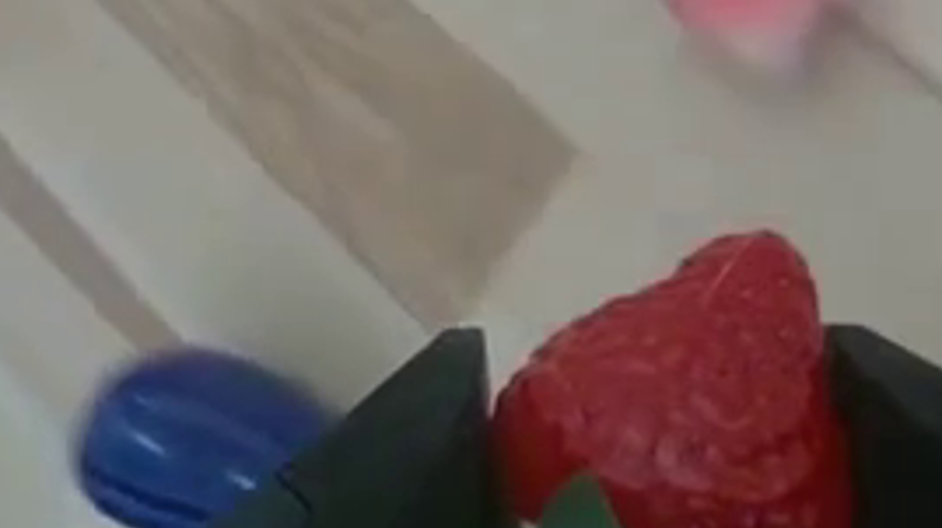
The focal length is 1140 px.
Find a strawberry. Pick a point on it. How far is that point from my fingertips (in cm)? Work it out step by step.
Where the fingertips would meet: at (656, 367), depth: about 10.9 cm
Strawberry: at (677, 417), depth: about 9.0 cm
Forward = object depth - fingertip depth = 9.0 - 10.9 = -1.9 cm
Right of the fingertips: about 0.0 cm
Down from the fingertips: about 0.1 cm
Distance = sqrt(forward^2 + right^2 + down^2) = sqrt((-1.9)^2 + 0.0^2 + 0.1^2) = 1.9 cm
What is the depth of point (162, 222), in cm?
24.2
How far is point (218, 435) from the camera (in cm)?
19.8
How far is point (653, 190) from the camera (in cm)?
18.8
